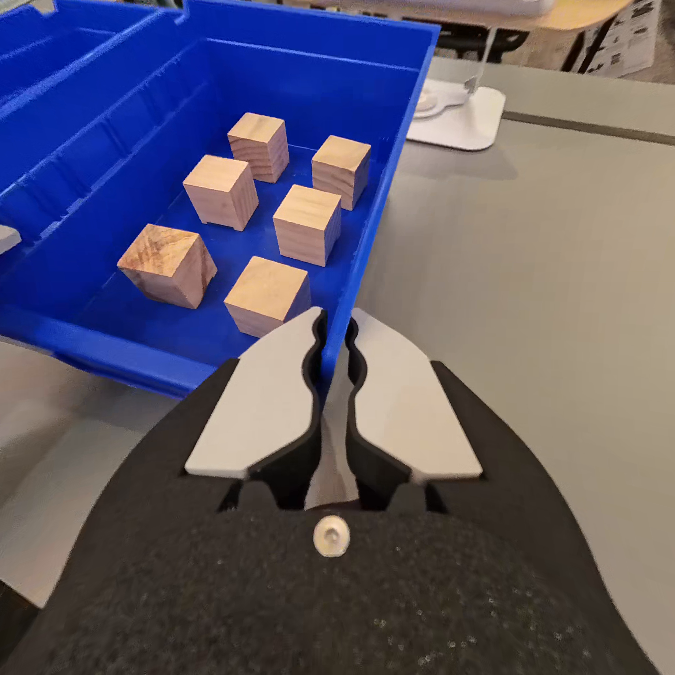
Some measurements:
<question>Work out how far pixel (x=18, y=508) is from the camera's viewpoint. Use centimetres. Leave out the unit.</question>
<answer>16.7</answer>
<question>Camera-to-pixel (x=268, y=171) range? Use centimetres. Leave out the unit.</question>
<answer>27.3</answer>
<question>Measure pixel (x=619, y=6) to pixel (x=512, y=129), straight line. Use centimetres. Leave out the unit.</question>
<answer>15.0</answer>
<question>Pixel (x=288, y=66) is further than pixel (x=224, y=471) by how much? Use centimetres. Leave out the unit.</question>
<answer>19.2</answer>
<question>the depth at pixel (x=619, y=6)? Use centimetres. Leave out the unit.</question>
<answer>21.7</answer>
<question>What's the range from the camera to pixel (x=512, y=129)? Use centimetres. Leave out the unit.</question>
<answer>36.6</answer>
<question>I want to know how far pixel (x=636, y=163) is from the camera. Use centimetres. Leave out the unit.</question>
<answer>32.4</answer>
